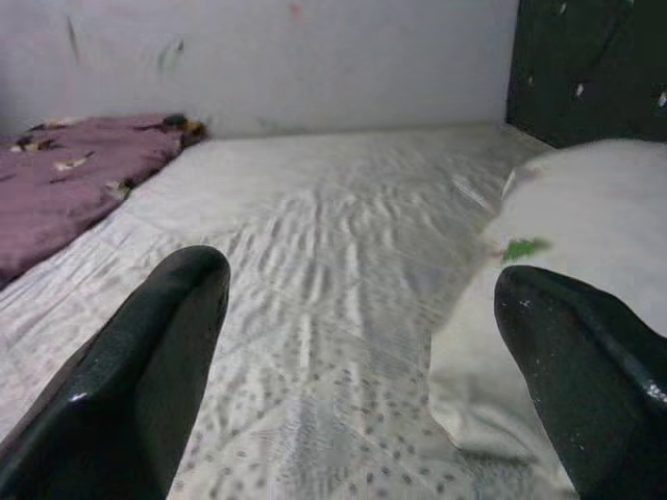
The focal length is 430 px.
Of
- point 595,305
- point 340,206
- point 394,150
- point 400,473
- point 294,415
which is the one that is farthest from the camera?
point 394,150

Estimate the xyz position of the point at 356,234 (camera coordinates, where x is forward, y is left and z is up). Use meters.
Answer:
(0.741, -0.035, 0.025)

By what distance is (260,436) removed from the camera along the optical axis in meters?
0.371

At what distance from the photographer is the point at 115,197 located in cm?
94.5

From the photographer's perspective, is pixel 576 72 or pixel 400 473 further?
pixel 576 72

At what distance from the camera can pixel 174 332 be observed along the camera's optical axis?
69mm

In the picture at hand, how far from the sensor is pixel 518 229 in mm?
422

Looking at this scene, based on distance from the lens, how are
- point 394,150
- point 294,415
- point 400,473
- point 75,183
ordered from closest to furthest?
point 400,473
point 294,415
point 75,183
point 394,150

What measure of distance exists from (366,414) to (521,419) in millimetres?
132

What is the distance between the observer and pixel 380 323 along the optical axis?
51.1cm

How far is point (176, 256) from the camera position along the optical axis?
90 mm

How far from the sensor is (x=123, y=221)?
2.793 feet

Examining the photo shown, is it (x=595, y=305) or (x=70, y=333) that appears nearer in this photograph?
(x=595, y=305)

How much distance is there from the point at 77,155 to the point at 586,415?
1417 mm

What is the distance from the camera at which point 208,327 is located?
0.090 m

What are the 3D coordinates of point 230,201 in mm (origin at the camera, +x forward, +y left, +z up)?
(916, 228, 103)

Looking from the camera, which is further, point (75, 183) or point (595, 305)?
point (75, 183)

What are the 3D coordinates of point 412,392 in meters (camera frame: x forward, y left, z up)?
(0.409, -0.072, -0.137)

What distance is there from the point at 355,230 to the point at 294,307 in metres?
0.250

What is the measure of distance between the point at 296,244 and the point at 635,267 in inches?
19.56

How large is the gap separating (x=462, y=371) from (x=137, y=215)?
75.8 cm

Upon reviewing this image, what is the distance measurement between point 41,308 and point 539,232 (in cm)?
62.5

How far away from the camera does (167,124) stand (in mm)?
1362
